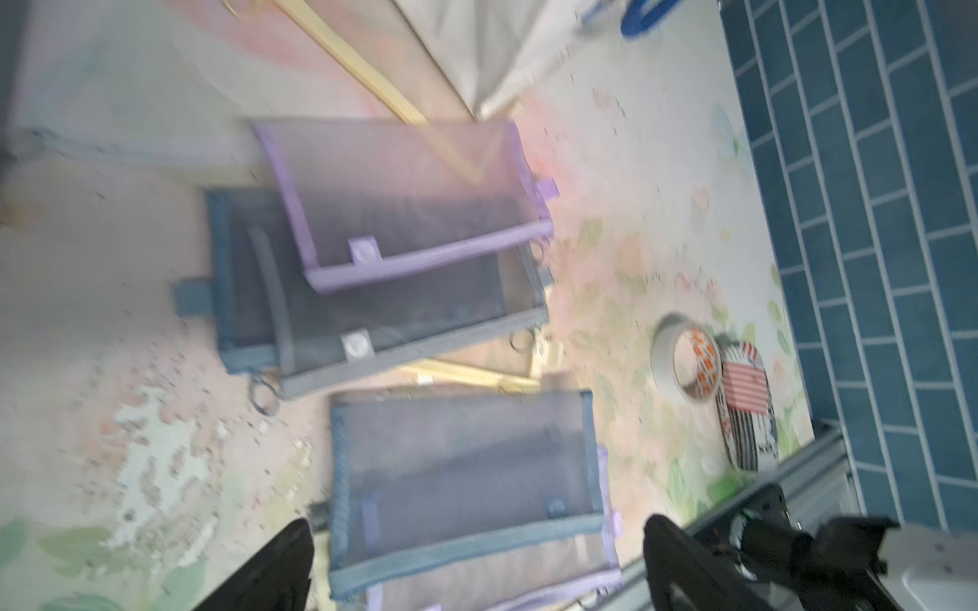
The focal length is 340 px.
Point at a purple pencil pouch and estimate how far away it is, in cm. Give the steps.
Pixel: (402, 198)
Edge pixels: (285, 209), (523, 155)
Apparent size = sqrt((523 - 285)^2 + (209 - 155)^2) = 244 px
Actual size ≈ 23.0 cm
Depth = focal length * actual size / apparent size = 340 * 23.0 / 244 = 32.0 cm
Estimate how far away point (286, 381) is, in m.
0.253
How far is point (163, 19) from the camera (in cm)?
24.6
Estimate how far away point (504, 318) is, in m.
0.325
